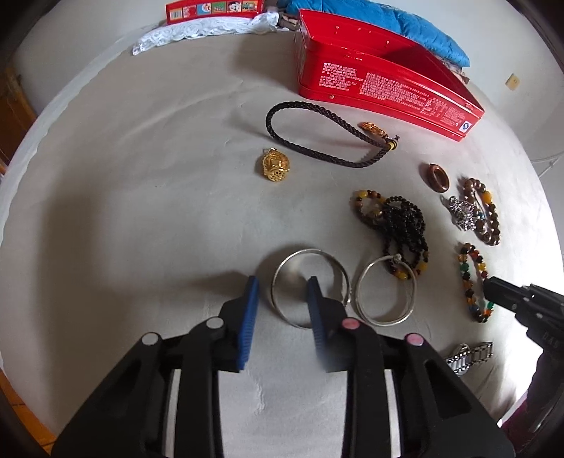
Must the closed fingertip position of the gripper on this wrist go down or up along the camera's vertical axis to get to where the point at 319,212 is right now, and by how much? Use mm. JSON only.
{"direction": "up", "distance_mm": 48}

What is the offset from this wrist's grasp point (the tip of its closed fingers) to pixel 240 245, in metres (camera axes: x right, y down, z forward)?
(-0.026, -0.026, 0.000)

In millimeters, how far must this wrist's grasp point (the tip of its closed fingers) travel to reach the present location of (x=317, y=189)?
72

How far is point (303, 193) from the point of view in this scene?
0.148 metres

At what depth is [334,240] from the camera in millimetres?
138

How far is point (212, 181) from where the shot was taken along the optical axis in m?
0.145

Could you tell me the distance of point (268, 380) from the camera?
4.05 inches

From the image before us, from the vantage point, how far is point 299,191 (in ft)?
0.488

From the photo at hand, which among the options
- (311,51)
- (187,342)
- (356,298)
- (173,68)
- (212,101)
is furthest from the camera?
(173,68)

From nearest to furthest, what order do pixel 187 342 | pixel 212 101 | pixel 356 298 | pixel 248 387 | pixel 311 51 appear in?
pixel 187 342 < pixel 248 387 < pixel 356 298 < pixel 311 51 < pixel 212 101

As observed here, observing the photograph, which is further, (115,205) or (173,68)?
(173,68)

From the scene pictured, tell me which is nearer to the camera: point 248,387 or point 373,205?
point 248,387

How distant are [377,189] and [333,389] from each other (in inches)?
5.77

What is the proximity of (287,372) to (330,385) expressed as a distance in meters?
0.028

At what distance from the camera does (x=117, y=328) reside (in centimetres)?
10.1

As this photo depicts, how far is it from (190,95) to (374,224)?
220 mm

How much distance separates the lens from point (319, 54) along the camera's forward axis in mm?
145

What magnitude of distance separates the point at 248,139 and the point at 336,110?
3.97 inches

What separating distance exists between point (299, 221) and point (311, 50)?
0.160 metres

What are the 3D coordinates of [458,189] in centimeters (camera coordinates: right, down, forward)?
(19.0, -4.6, 17.4)

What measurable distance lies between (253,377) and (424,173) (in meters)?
0.220

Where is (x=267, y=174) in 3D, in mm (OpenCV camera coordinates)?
(-11, -39, 146)

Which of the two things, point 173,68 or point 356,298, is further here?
point 173,68

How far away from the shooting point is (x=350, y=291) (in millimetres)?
127

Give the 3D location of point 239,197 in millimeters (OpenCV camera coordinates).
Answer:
(-30, -23, 142)

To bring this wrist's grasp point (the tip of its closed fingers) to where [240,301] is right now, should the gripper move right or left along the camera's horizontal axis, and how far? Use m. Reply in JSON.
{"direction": "left", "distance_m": 0.019}

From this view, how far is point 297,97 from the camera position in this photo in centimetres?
19.2
